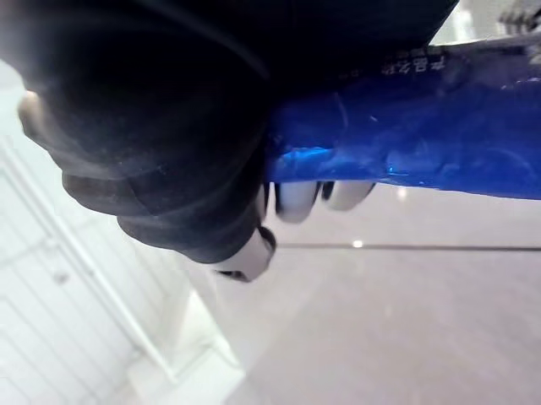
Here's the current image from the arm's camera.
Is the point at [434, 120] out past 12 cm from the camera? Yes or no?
No.
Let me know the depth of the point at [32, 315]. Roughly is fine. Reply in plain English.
I'd say 131 cm.
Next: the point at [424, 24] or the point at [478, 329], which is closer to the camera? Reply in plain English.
The point at [424, 24], I think.
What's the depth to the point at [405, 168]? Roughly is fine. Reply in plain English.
Somewhere near 7 cm.
